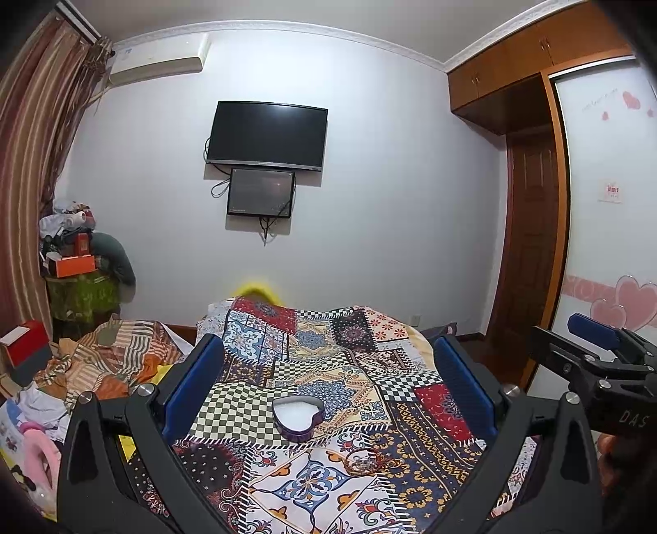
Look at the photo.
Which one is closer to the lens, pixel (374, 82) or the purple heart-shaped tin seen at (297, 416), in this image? the purple heart-shaped tin seen at (297, 416)
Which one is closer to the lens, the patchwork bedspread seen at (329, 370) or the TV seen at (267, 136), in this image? the patchwork bedspread
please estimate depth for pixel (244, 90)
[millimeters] 1352 mm
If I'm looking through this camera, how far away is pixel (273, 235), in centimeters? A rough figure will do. 158 cm
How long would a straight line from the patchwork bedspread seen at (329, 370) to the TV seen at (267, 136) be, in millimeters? 1382 mm
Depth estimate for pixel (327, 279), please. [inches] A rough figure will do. 67 in
